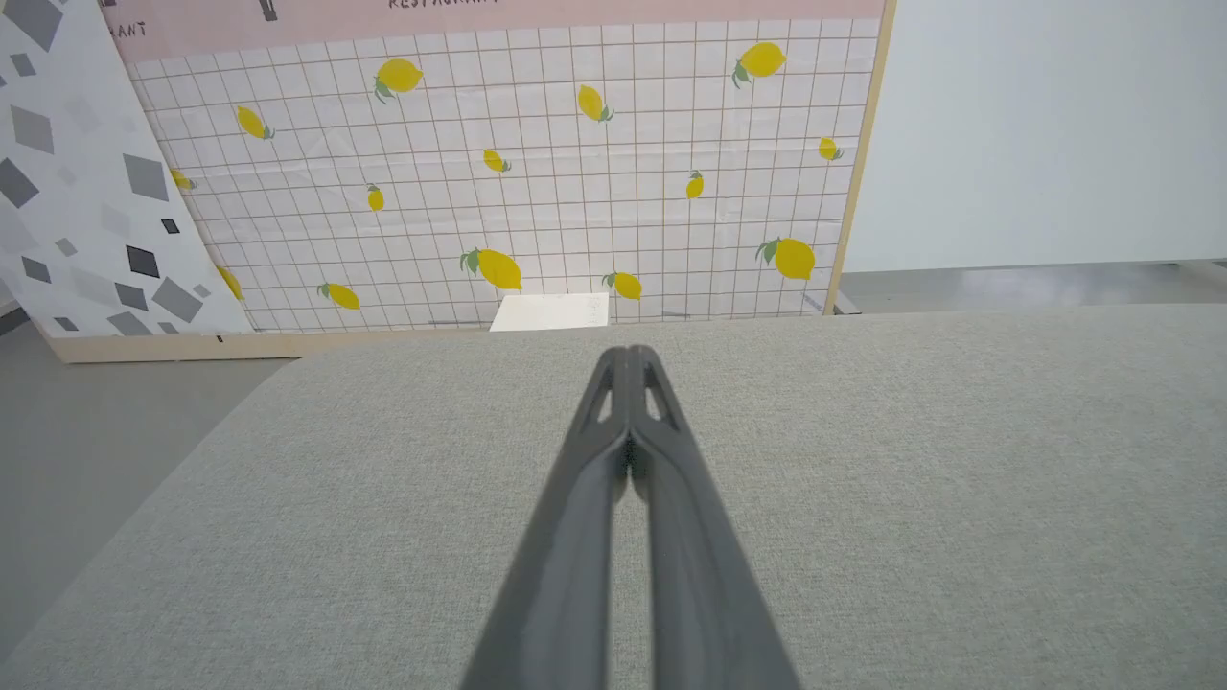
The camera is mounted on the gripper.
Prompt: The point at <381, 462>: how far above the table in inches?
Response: 0.0 inches

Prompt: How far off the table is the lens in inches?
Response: 9.1 inches

